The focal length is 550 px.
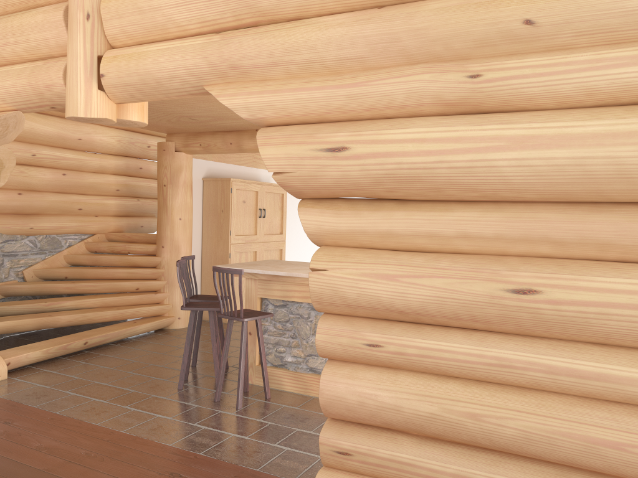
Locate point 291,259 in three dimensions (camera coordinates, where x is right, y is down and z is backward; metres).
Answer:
(-0.61, 0.44, -12.11)

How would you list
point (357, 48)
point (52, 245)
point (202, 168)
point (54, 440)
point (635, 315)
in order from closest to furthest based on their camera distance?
1. point (635, 315)
2. point (357, 48)
3. point (54, 440)
4. point (52, 245)
5. point (202, 168)

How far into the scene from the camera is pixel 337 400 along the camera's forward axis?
3.57m

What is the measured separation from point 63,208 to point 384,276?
257 inches

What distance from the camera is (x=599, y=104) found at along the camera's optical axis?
2985 millimetres

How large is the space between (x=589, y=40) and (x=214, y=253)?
7207 millimetres

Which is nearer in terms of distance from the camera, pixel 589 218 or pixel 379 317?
pixel 589 218

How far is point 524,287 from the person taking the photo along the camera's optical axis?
9.94 ft

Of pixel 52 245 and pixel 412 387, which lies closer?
pixel 412 387

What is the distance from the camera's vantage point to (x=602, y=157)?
2807 mm

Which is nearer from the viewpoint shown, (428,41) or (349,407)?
(428,41)

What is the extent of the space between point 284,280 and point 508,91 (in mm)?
3190

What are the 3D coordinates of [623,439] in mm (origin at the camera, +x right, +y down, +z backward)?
(1555, 1025, -2817)

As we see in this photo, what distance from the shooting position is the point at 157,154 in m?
8.64

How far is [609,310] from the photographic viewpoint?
2833 mm

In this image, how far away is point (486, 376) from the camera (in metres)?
3.19

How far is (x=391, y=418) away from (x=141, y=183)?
24.6ft

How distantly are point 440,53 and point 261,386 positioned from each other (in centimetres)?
394

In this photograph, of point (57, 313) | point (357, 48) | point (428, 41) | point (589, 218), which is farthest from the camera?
point (57, 313)

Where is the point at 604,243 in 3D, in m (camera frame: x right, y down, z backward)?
(1.53, 0.02, -2.95)

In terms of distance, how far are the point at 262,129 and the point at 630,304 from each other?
251cm

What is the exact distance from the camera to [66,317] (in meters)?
7.17

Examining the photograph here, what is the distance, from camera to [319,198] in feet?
12.6
